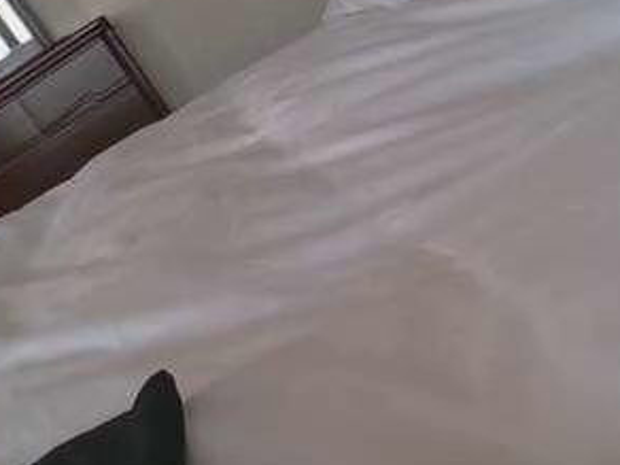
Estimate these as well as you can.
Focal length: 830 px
* **viewer distance to point 96,88:** 299.5 centimeters.
* **nearer the camera, point 285,66 or point 412,28:** Point 412,28.
* **nearest pick (point 77,260, point 20,43):** Point 77,260.
* **lens-to-point 209,32 distance:** 346.0 centimeters.
